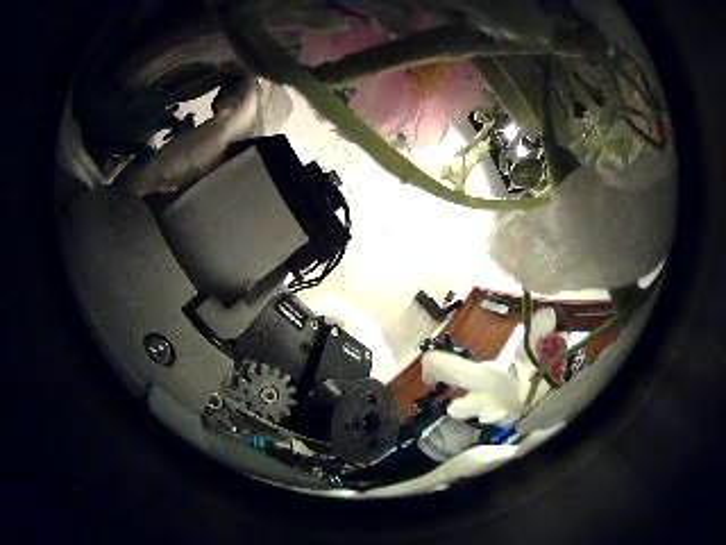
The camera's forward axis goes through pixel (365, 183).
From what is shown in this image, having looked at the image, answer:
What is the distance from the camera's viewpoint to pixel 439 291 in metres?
1.341

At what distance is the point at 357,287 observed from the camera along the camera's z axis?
1.142 m

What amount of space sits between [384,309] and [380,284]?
21.9 centimetres

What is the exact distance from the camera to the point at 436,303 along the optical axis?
1.244 meters

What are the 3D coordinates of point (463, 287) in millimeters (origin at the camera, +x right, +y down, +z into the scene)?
(1008, 1053, 1440)

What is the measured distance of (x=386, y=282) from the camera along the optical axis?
1.219 meters

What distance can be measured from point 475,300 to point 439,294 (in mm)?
387

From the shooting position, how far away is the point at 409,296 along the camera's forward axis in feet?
4.082

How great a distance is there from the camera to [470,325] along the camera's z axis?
41.12 inches

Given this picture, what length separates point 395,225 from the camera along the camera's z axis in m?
1.373

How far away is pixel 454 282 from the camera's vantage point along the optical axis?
4.672 feet

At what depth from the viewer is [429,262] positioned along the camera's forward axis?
139.2 cm

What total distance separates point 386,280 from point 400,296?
19.6 cm

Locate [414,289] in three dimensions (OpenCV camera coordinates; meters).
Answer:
(0.406, 0.881, 1.273)

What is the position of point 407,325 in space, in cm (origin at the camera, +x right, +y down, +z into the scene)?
(35.1, 119.3, 116.4)

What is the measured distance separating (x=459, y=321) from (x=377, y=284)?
87.5 cm

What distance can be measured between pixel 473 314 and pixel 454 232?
81.6 cm
